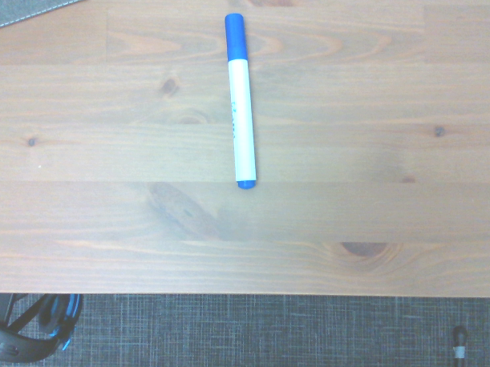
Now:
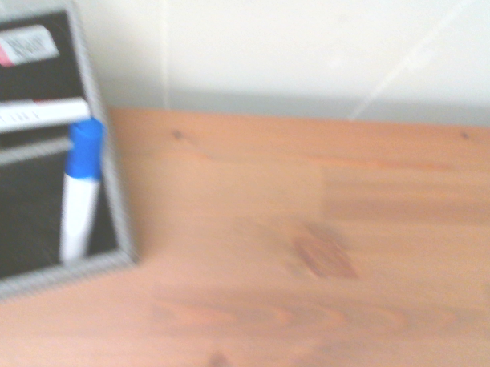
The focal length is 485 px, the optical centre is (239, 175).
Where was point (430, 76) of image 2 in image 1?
out of view
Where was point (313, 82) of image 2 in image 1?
out of view
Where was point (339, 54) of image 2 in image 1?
out of view
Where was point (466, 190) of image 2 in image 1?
out of view
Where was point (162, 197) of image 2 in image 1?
out of view
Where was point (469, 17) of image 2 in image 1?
out of view
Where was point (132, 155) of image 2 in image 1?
out of view
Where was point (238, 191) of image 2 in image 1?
out of view
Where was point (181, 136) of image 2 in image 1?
out of view
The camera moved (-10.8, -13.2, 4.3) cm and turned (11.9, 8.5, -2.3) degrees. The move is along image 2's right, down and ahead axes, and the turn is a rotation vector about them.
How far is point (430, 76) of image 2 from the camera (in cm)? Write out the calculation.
In image 1: out of view, so can't triangulate
Depth by eye ≈ 43.6 cm
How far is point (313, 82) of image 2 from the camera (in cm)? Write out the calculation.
In image 1: out of view, so can't triangulate
Depth by eye ≈ 44.1 cm
